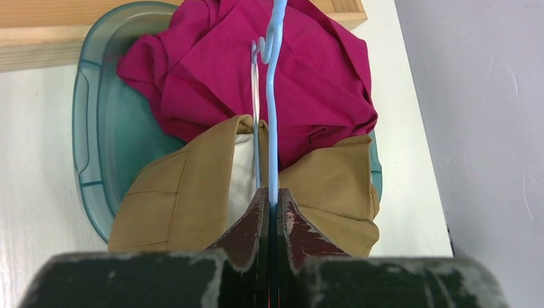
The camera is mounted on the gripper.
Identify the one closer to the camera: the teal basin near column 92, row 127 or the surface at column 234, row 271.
The surface at column 234, row 271, it seems.

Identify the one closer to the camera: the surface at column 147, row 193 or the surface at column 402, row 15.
The surface at column 147, row 193, it seems.

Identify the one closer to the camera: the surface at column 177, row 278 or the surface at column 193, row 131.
The surface at column 177, row 278, it seems.

